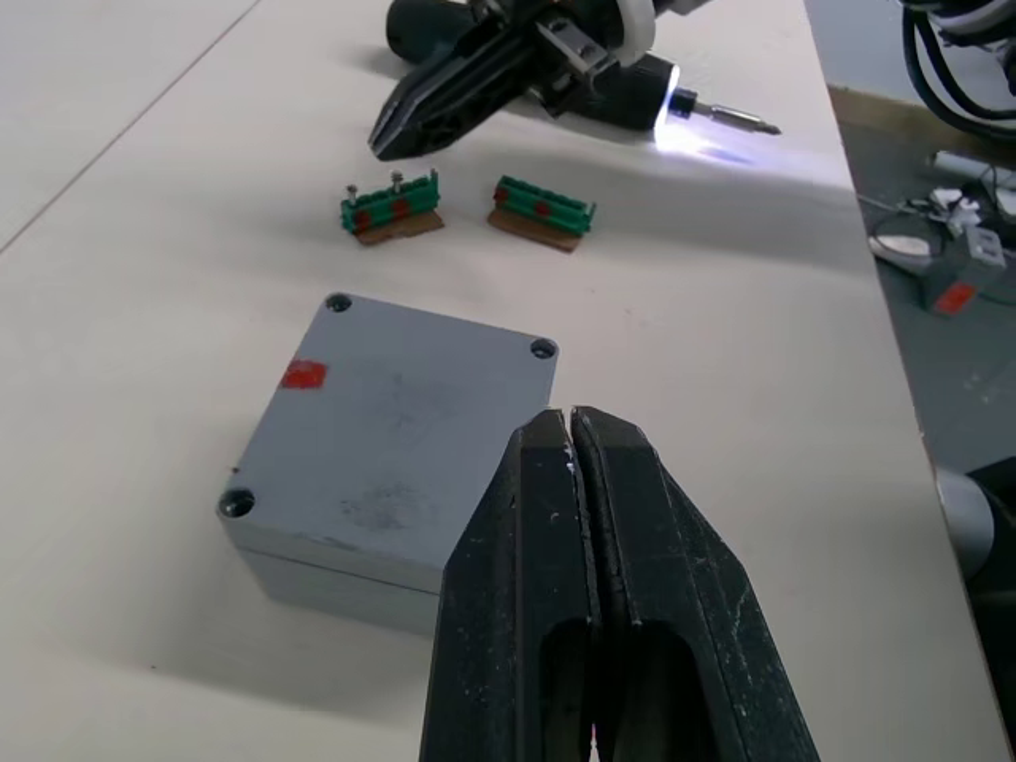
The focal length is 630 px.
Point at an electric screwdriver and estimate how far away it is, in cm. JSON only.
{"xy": [715, 116], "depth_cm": 39.3}
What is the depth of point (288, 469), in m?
0.148
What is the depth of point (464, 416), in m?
0.164
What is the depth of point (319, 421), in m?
0.157
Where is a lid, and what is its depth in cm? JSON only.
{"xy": [397, 423], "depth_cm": 16.0}
